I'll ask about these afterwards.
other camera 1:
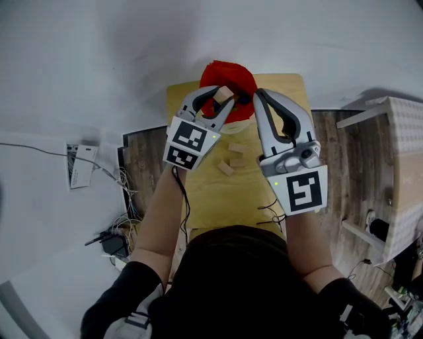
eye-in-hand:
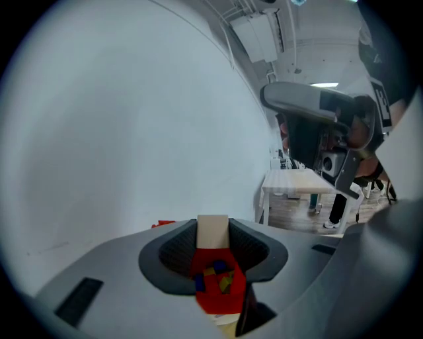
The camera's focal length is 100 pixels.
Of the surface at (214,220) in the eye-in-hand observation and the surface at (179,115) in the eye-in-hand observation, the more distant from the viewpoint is the surface at (179,115) in the eye-in-hand observation.
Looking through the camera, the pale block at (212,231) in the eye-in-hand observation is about 100 millimeters away.
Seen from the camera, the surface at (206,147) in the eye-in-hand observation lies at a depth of 436 millimeters.
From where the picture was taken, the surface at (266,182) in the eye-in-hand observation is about 1059 millimeters away.
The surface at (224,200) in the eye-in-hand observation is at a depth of 541 millimeters.
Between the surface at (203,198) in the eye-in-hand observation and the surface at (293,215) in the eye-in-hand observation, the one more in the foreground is the surface at (203,198) in the eye-in-hand observation.
